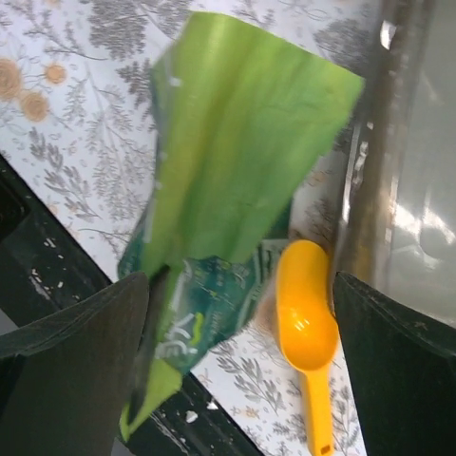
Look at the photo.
required lateral move for the orange scoop: right
the orange scoop camera depth (mm): 334
